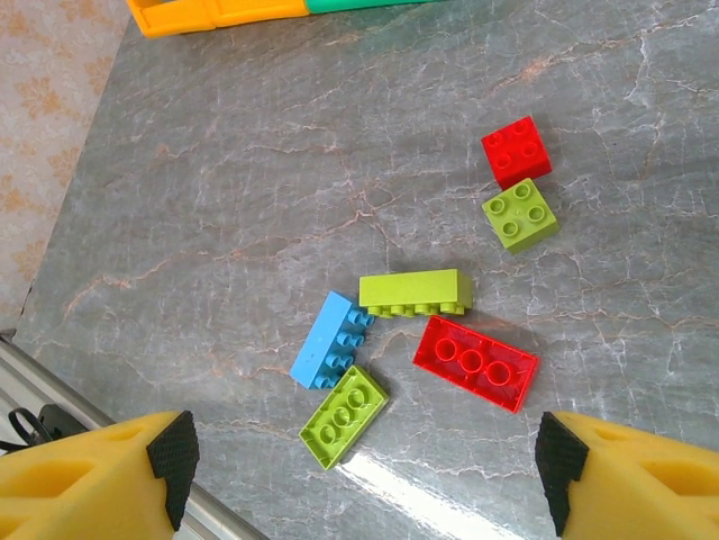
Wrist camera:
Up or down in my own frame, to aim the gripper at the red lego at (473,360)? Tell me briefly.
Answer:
Shift down.
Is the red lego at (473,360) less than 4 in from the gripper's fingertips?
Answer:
no
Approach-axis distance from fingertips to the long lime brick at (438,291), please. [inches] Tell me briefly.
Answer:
Something like 6.0 in.
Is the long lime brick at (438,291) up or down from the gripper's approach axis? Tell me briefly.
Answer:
The gripper should go down.
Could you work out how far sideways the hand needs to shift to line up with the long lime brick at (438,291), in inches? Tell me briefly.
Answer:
Looks like 1.7 in to the right.
